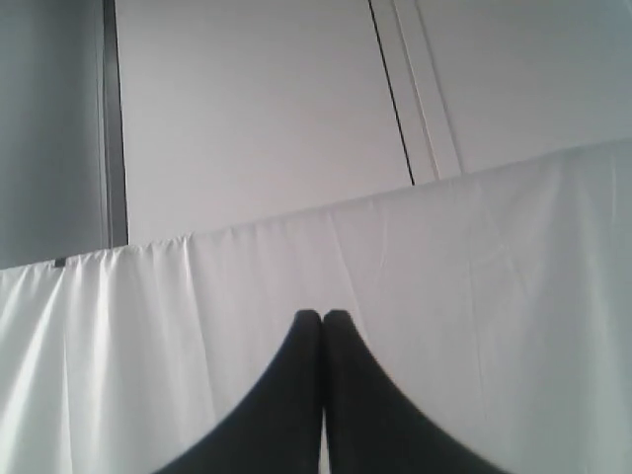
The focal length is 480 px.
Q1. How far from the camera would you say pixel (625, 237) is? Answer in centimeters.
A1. About 78.7 centimeters

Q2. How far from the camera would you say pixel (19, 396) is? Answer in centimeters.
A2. About 86.9 centimeters

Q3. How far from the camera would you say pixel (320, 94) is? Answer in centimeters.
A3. About 124.9 centimeters

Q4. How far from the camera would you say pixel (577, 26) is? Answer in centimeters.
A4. About 121.6 centimeters

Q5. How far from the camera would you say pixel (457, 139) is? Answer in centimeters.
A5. About 117.6 centimeters

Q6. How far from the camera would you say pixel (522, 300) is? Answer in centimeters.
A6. About 78.5 centimeters

